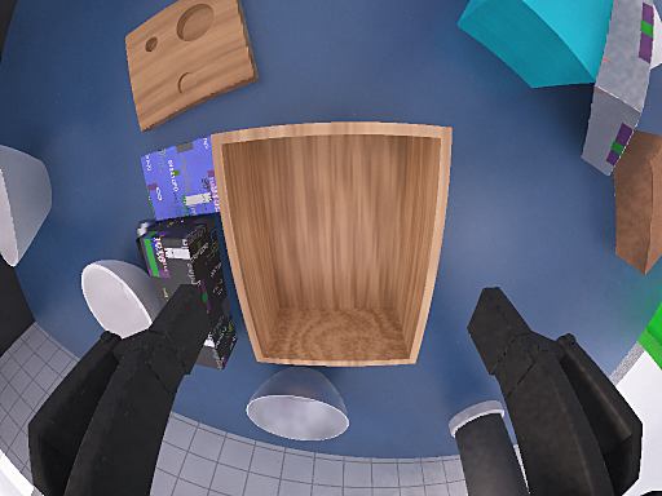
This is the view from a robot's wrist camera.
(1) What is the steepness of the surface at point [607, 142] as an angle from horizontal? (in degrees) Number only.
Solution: 90
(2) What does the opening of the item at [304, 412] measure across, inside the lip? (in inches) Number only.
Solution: 4.0
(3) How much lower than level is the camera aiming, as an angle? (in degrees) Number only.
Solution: 65
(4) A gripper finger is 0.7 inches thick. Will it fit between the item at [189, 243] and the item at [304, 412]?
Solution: Yes
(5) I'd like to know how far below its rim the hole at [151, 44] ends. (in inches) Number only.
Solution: 0.3
